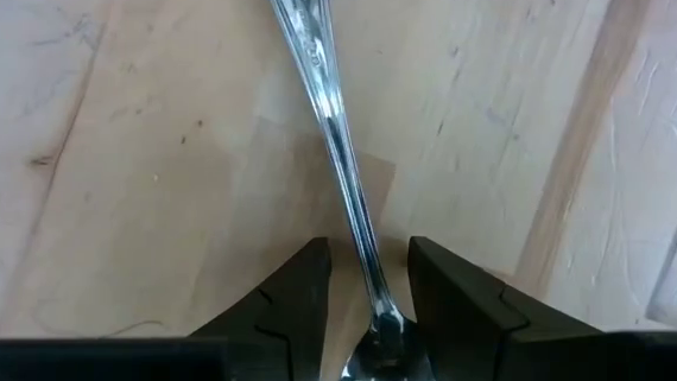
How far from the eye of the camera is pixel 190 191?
0.106 meters

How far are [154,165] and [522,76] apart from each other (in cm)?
10.6

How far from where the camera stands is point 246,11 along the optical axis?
10.5 centimetres

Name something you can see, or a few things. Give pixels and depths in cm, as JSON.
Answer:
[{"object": "plain metal spoon", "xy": [316, 78], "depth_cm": 10.4}]

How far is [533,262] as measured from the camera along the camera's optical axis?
0.113 m

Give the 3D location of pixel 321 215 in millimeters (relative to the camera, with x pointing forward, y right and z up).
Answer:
(109, -5, -7)

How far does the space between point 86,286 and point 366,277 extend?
7.8 centimetres

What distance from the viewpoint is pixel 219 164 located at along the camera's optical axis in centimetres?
10.7

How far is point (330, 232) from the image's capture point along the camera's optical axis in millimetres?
109

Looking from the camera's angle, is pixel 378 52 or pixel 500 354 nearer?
pixel 500 354

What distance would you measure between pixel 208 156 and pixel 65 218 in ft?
0.140

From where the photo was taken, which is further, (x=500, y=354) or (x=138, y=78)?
(x=138, y=78)

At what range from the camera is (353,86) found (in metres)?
0.108

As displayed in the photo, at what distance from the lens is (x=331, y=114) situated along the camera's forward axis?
0.105m

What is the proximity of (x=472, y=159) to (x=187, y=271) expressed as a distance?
86mm

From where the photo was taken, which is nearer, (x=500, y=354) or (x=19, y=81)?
(x=500, y=354)

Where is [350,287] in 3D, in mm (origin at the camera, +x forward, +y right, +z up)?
(110, 4, -28)

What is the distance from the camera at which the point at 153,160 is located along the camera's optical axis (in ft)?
0.346
